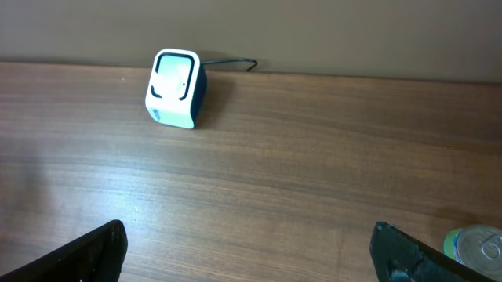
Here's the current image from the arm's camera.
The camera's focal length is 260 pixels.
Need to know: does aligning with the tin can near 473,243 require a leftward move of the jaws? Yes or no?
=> no
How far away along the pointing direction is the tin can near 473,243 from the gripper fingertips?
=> 179 mm
